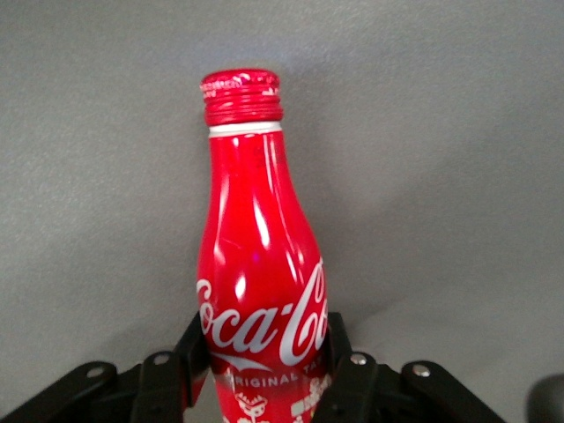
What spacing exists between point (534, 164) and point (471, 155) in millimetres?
32

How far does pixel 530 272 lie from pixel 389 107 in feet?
0.366

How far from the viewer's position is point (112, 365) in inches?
4.14

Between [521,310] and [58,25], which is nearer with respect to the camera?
[58,25]

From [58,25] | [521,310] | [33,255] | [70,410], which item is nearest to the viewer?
[70,410]

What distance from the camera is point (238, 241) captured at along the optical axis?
0.373 ft

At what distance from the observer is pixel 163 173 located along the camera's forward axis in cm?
14.7

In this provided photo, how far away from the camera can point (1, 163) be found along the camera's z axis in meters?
0.142

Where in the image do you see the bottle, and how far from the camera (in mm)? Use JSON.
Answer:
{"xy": [256, 264], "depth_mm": 113}

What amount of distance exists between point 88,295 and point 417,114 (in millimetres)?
171

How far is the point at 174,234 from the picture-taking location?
153 mm

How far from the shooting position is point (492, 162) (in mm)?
156

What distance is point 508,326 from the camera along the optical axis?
6.93 inches

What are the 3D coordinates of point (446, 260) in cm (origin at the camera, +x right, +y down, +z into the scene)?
(7.8, 2.4, 16.5)

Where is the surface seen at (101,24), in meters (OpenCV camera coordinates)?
(-0.073, -0.074, 0.132)

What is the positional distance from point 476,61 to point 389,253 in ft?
0.305

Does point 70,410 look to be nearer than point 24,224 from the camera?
Yes

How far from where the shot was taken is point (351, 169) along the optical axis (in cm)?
15.2
